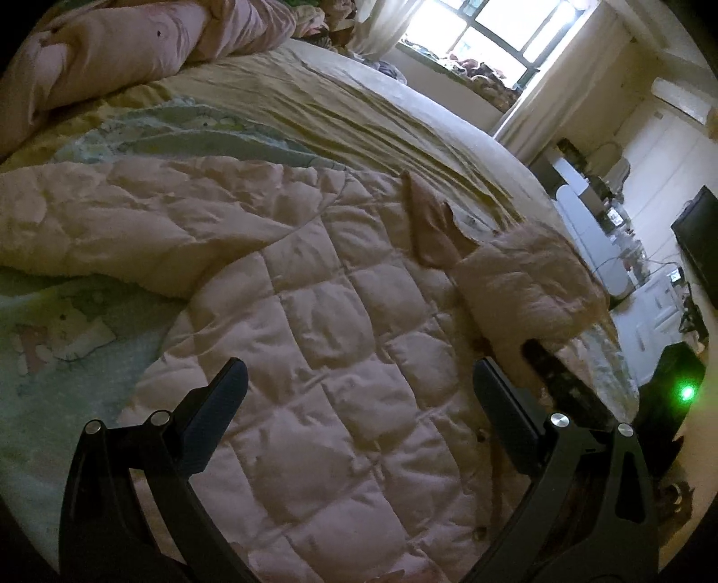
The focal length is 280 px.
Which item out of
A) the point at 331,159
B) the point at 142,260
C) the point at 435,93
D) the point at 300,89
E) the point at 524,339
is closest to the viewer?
the point at 142,260

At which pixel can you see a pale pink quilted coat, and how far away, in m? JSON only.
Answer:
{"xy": [341, 314], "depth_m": 0.230}

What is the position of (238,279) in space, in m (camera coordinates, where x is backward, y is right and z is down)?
(-0.197, -0.092, -0.005)

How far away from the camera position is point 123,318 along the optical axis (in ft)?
0.518

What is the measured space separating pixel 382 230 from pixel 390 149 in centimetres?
32.6

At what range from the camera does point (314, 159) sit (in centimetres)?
36.3

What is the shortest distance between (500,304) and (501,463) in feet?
0.539

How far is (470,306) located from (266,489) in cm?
26.4

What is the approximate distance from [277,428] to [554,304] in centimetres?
25.8

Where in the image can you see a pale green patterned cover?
(59, 341)

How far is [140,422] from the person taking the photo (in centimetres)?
10.7

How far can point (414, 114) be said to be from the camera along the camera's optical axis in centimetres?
82.8

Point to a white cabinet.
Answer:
(651,287)

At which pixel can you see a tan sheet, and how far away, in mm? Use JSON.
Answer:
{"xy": [359, 112], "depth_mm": 616}

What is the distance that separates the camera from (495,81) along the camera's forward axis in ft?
6.210

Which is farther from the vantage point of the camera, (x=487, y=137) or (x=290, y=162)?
(x=487, y=137)

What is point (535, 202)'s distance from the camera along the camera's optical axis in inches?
35.40

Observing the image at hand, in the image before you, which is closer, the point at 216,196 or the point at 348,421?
the point at 348,421

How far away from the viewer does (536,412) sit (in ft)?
0.224

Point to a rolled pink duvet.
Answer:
(112,54)

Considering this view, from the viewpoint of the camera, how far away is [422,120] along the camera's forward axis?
0.827 metres

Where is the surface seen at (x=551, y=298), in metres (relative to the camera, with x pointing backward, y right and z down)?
(-0.222, 0.188, 0.012)
